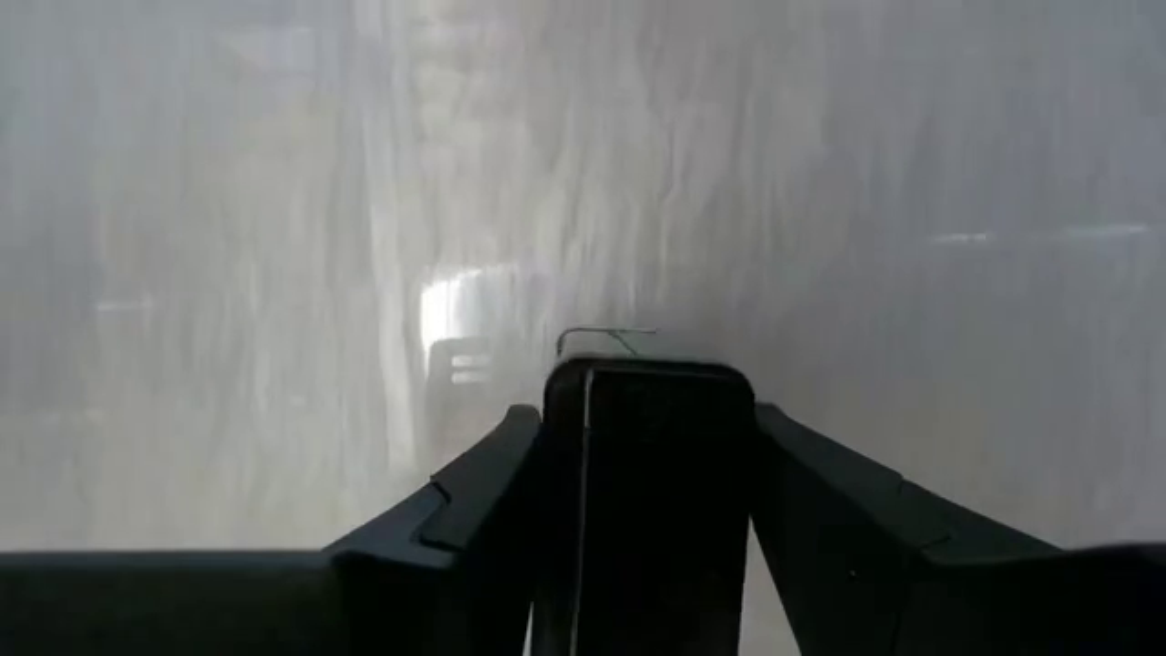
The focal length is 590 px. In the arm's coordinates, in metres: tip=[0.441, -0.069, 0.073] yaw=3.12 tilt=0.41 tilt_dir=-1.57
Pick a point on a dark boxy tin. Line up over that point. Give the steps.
Dark boxy tin: pixel (647, 492)
Spot straight below the gripper: (642, 436)
Error right in the picture ≈ -0.001 m
Error up in the picture ≈ -0.007 m
Picture right, in the arm's axes = (cos(yaw), sin(yaw)) = (cos(3.12), sin(3.12)) = (-1.000, 0.022)
Picture up, in the arm's axes = (-sin(yaw), cos(yaw)) = (-0.022, -1.000)
Move = error right × picture right + error up × picture up = -0.001 × (-1.000, 0.022) + (-0.007) × (-0.022, -1.000) = (0.001, 0.007) m
Goal = tip + move = (0.441, -0.069) + (0.001, 0.007) = (0.442, -0.062) m
Length of the move = √(0.001² + 0.007²) = 0.007 m
Already lined up (within 0.02 m)? 0.007 < 0.02, so yes
